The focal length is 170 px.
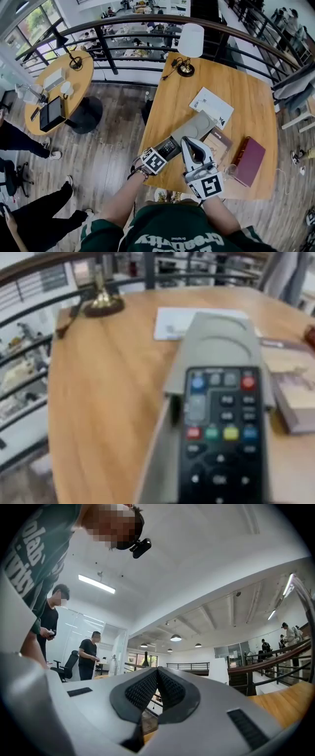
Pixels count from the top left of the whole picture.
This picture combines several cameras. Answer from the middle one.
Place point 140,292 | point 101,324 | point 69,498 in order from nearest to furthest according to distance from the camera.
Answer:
point 69,498, point 101,324, point 140,292

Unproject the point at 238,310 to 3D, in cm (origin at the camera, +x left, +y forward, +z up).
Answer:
(-27.9, 59.0, 26.5)

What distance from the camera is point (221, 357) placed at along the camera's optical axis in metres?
0.228

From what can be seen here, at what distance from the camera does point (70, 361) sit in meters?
0.398

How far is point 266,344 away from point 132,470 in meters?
0.346

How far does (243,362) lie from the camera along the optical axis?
21.7cm

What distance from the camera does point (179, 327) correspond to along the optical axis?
44.5 centimetres

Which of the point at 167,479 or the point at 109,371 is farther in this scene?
the point at 109,371

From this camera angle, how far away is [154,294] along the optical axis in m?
0.734

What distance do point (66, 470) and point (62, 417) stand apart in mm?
92

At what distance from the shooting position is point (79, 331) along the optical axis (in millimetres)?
515

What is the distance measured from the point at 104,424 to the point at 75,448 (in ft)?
0.172

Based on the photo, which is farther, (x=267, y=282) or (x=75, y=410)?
(x=267, y=282)

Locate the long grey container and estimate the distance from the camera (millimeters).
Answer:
[150, 457], 142 millimeters

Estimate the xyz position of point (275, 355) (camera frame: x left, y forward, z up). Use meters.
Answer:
(-0.224, 0.290, 0.055)

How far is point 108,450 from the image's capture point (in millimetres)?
219

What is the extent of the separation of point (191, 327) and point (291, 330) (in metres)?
0.415

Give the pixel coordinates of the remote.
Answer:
[220, 457]

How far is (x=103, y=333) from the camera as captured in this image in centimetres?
48.0
